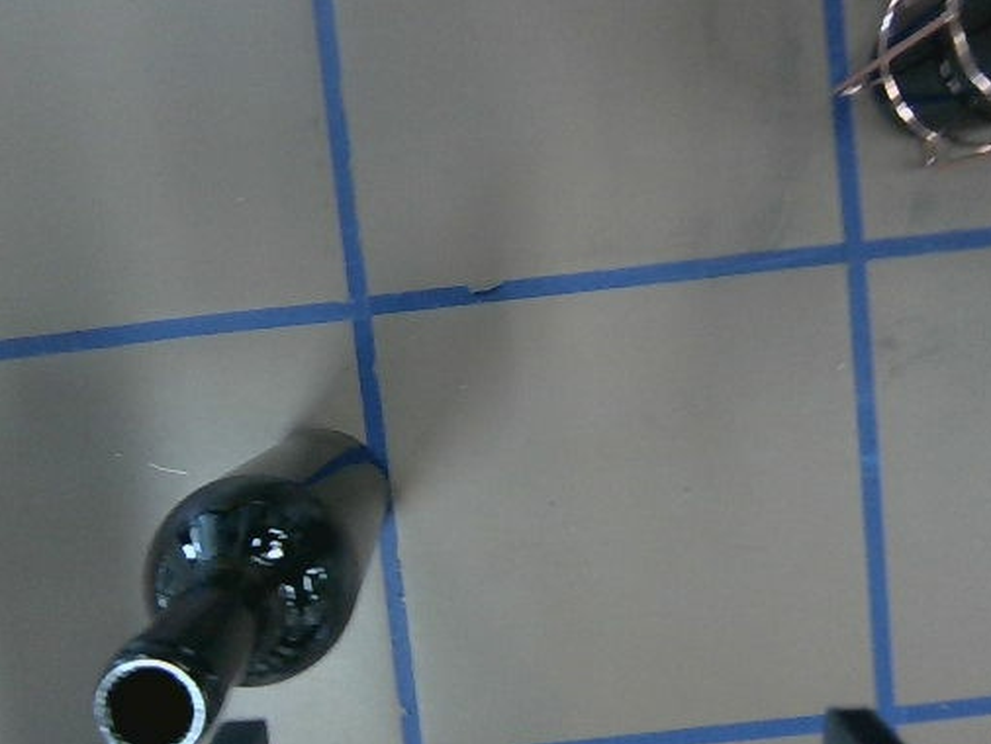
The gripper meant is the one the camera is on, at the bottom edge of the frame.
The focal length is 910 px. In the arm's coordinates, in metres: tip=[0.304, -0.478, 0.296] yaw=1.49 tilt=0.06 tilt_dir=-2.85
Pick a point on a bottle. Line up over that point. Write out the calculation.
Bottle: at (257, 558)
Going straight down, the gripper lands at: (511, 494)
Error right in the image ≈ -0.084 m
Error up in the image ≈ 0.005 m (as if seen from straight overhead; perspective puts the point's pixel below the landing spot)
Image right, in the arm's axes = (cos(yaw), sin(yaw)) = (cos(1.49), sin(1.49)) = (0.081, 0.997)
Image up, in the arm's axes = (-sin(yaw), cos(yaw)) = (-0.997, 0.081)
Move = error right × image right + error up × image up = -0.084 × (0.081, 0.997) + 0.005 × (-0.997, 0.081) = (-0.012, -0.083) m
New position = tip + move = (0.304, -0.478) + (-0.012, -0.083) = (0.292, -0.561) m
Distance to move = √((-0.012)² + (-0.083)²) = 0.084 m
Lined up before moving (within 0.02 m)? 0.084 ≥ 0.02, so no
